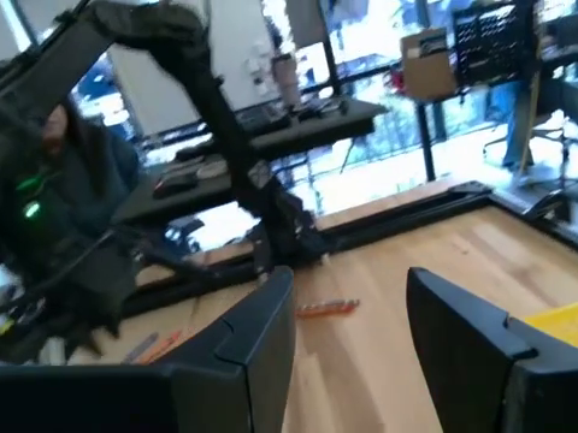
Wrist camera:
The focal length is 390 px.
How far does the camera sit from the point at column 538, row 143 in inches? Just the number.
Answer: 109.9
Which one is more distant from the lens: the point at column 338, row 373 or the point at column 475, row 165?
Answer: point at column 475, row 165
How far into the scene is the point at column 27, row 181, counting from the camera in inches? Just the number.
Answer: 14.7
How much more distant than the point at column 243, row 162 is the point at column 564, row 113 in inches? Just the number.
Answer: 81.3
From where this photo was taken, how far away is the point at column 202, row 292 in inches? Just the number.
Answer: 26.4
